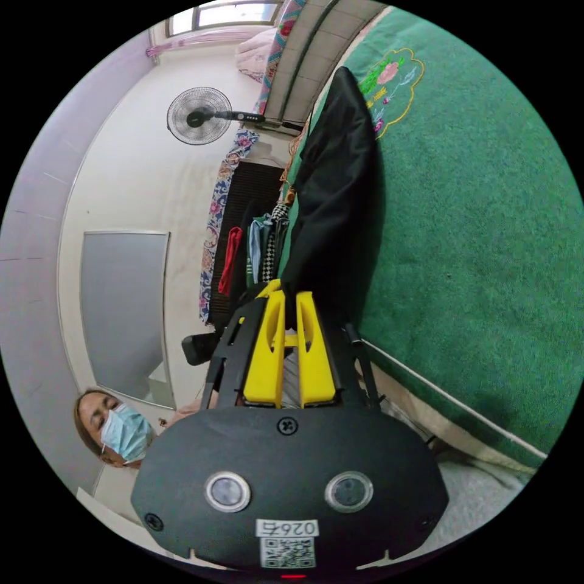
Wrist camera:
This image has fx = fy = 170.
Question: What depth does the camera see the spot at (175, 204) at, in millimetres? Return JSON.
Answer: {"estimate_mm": 1128}

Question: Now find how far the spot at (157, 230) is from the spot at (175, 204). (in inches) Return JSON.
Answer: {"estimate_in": 10.6}

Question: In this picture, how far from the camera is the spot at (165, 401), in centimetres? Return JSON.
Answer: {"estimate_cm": 143.9}

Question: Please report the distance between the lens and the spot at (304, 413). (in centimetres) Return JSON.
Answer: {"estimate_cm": 4.7}

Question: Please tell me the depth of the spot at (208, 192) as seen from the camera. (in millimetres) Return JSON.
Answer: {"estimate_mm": 1180}

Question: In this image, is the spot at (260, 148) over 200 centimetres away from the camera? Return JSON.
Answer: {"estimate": false}

